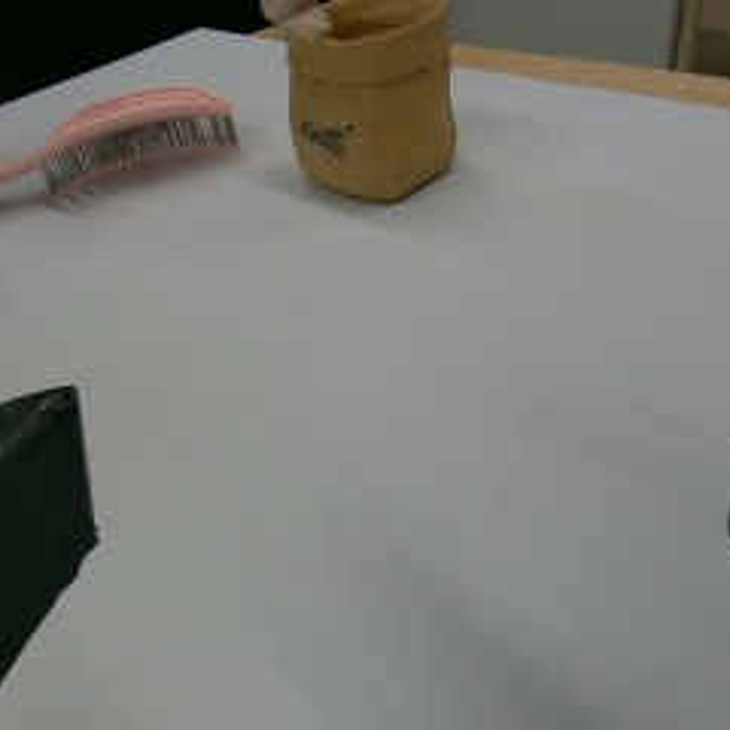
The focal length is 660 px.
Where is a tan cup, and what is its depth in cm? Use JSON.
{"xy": [375, 129], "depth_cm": 29.8}
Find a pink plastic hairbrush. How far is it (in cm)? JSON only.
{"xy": [150, 126], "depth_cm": 39.4}
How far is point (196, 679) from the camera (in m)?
0.160
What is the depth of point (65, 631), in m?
0.175
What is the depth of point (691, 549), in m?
0.166
